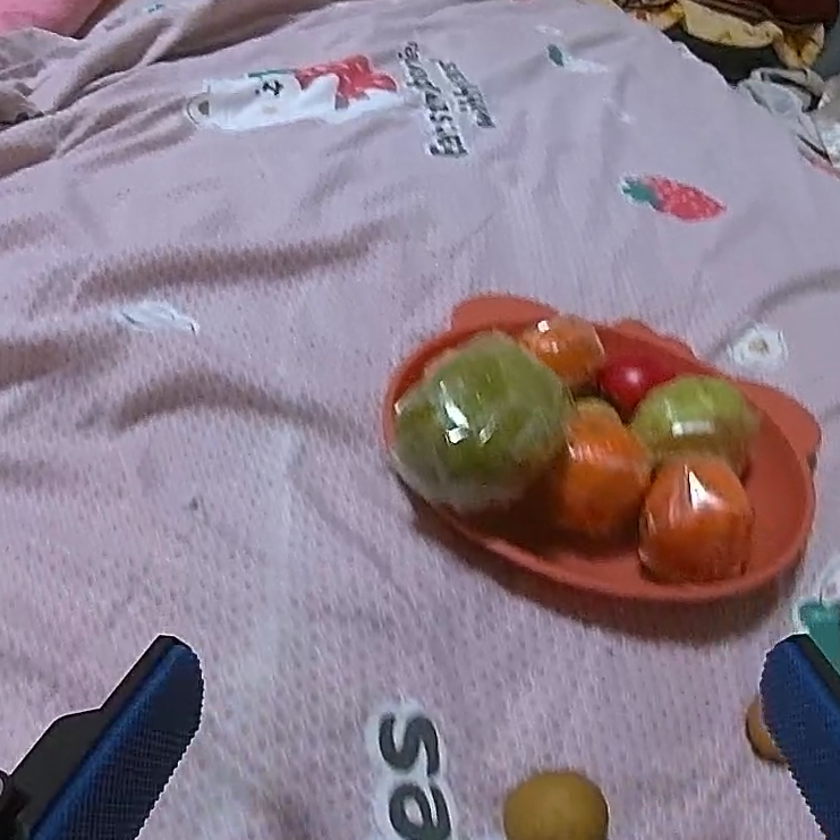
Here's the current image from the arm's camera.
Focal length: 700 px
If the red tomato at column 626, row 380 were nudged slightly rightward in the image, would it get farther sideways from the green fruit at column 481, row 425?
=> yes
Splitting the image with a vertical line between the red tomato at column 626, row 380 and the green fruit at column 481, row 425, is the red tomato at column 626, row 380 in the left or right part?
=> right
